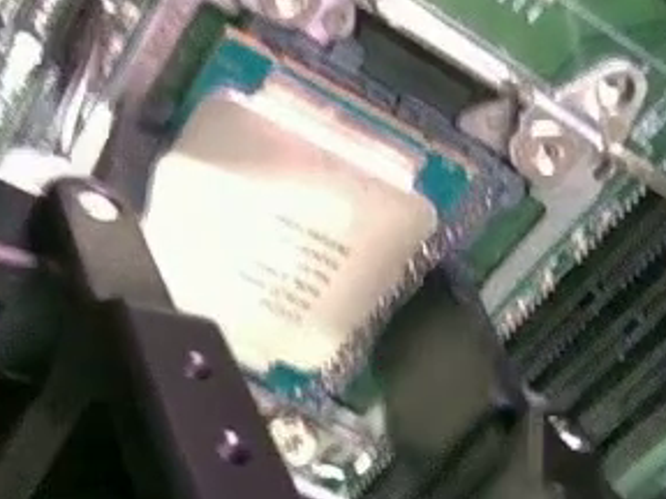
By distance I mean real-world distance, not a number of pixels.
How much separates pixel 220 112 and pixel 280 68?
1.1 centimetres

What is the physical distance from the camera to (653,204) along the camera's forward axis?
15.6 cm

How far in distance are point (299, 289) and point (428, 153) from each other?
31 mm

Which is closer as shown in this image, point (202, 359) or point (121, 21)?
point (202, 359)

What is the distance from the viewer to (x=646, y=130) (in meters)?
0.150

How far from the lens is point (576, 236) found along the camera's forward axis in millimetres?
159

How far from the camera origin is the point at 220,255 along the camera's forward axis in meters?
0.149

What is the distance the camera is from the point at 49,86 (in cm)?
13.8

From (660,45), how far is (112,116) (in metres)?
0.083

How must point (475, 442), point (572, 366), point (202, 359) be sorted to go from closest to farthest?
point (202, 359)
point (475, 442)
point (572, 366)

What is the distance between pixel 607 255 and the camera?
0.160 meters

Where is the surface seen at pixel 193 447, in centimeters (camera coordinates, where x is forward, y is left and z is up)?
(7.4, 1.2, -1.6)

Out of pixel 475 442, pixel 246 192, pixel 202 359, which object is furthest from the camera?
pixel 246 192

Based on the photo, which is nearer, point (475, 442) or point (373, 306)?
point (475, 442)

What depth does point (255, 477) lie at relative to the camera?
0.075 metres

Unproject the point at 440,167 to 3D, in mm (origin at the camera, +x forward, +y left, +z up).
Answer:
(148, -17, 13)

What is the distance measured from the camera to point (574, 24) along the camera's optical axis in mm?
141

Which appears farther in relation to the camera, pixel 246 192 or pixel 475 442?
pixel 246 192

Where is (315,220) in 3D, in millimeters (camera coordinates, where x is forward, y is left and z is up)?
(148, 3, 5)

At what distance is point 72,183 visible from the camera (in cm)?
11.0

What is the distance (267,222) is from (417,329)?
0.030 meters

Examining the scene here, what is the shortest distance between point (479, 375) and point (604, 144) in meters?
0.044

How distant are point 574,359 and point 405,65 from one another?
0.065 metres
